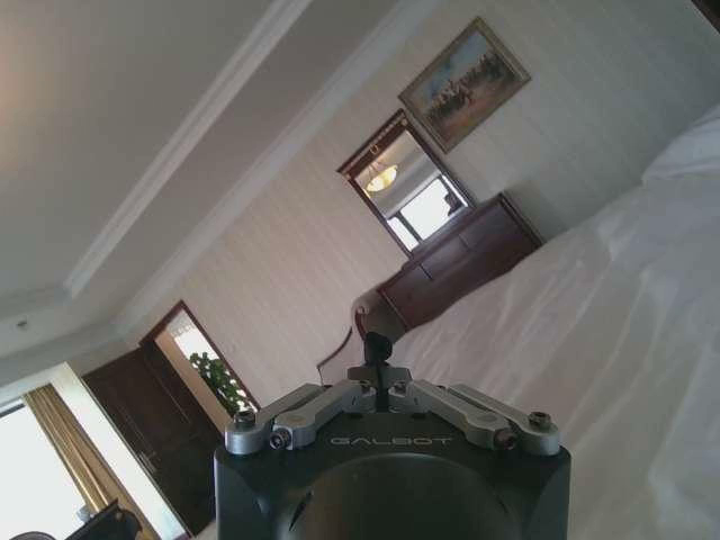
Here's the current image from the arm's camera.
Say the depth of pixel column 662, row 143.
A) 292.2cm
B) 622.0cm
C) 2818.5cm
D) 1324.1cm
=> A)
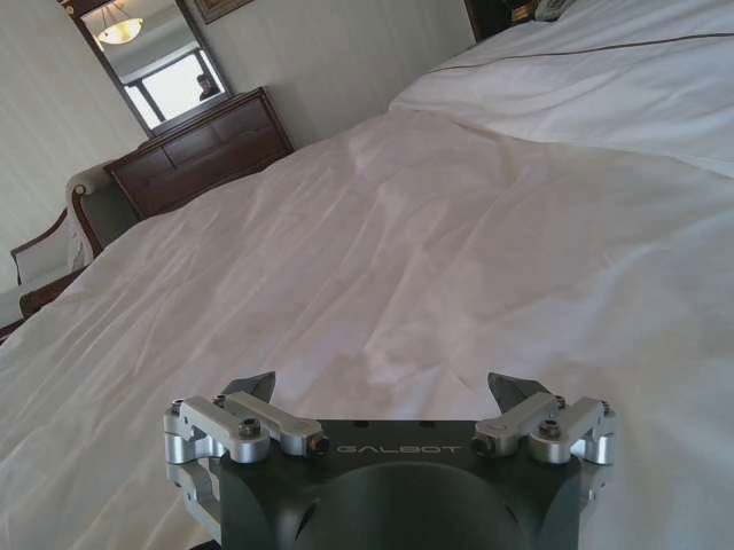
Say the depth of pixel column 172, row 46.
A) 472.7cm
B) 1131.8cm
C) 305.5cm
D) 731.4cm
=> C)
